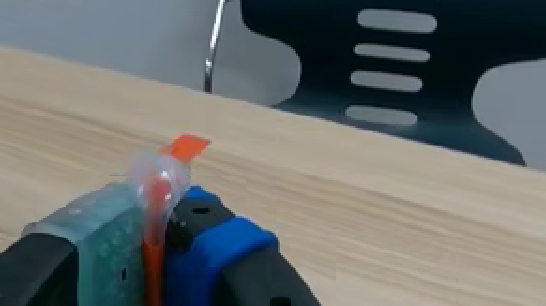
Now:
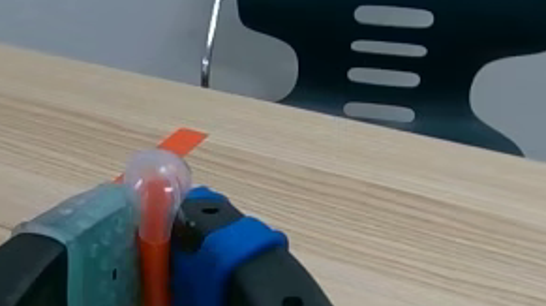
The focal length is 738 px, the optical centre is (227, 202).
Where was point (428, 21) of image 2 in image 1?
[432, 26]
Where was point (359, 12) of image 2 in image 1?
[362, 16]
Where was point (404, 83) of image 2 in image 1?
[406, 87]
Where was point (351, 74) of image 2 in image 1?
[354, 77]
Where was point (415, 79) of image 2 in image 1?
[418, 84]
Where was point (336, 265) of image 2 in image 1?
[337, 275]
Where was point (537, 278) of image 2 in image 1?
[538, 290]
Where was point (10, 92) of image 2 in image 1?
[13, 95]
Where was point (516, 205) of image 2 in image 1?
[518, 216]
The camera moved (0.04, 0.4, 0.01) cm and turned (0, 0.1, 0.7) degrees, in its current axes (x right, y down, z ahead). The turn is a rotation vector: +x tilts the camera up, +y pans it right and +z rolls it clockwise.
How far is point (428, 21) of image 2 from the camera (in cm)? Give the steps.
Match in image 1: (432, 26)
Lens distortion: small
With the camera's turn undone = (432, 26) rotated by (0, -0.1, -0.7) degrees = (428, 24)
Parallax in y = 24 − 21 = 3 px, too small to triangulate
Depth by eye ≈ 97.3 cm
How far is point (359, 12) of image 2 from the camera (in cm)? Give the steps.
Match in image 1: (362, 16)
Lens distortion: small
With the camera's turn undone = (362, 16) rotated by (0, -0.1, -0.7) degrees = (358, 14)
Parallax in y = 14 − 12 = 2 px, too small to triangulate
Depth by eye ≈ 98.6 cm
